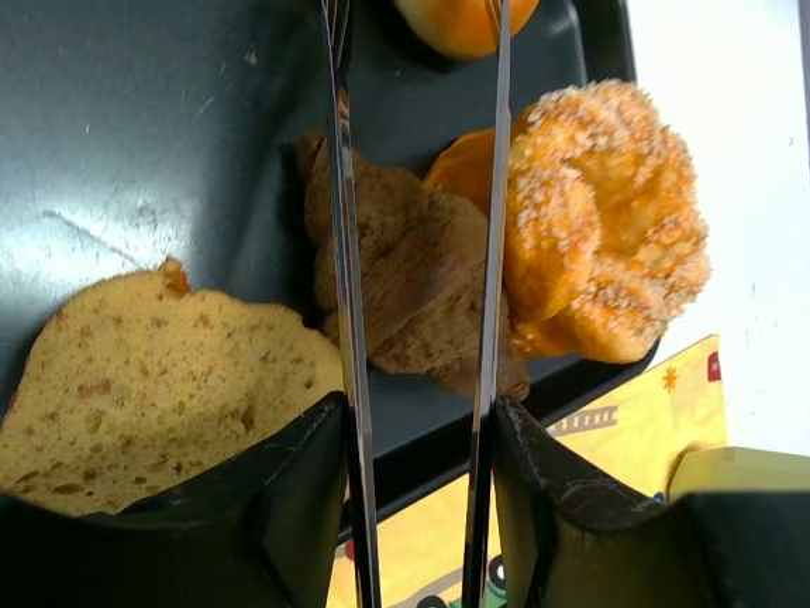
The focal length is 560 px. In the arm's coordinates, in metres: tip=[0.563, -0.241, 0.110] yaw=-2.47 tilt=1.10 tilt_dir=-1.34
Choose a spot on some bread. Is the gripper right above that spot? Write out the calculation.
Bread: pixel (155, 380)
Going straight down, the gripper lands at: (420, 406)
Error right in the image ≈ -0.052 m
Error up in the image ≈ 0.007 m
Image right, in the arm's axes = (cos(yaw), sin(yaw)) = (cos(-2.47), sin(-2.47)) = (-0.783, -0.622)
Image up, in the arm's axes = (-sin(yaw), cos(yaw)) = (0.622, -0.783)
Move = error right · image right + error up · image up = -0.052 · (-0.783, -0.622) + 0.007 · (0.622, -0.783) = (0.045, 0.027) m
New position = tip + move = (0.563, -0.241) + (0.045, 0.027) = (0.608, -0.214) m
Distance to move = √(0.045² + 0.027²) = 0.052 m
Lined up (within 0.02 m)? 0.052 ≥ 0.02, so no
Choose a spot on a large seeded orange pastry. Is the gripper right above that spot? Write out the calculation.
Large seeded orange pastry: pixel (606, 260)
Going straight down, the gripper lands at: (420, 406)
Error right in the image ≈ 0.102 m
Error up in the image ≈ 0.054 m
Image right, in the arm's axes = (cos(yaw), sin(yaw)) = (cos(-2.47), sin(-2.47)) = (-0.783, -0.622)
Image up, in the arm's axes = (-sin(yaw), cos(yaw)) = (0.622, -0.783)
Move = error right · image right + error up · image up = 0.102 · (-0.783, -0.622) + 0.054 · (0.622, -0.783) = (-0.046, -0.106) m
New position = tip + move = (0.563, -0.241) + (-0.046, -0.106) = (0.517, -0.347) m
Distance to move = √((-0.046)² + (-0.106)²) = 0.116 m
Lined up (within 0.02 m)? 0.116 ≥ 0.02, so no
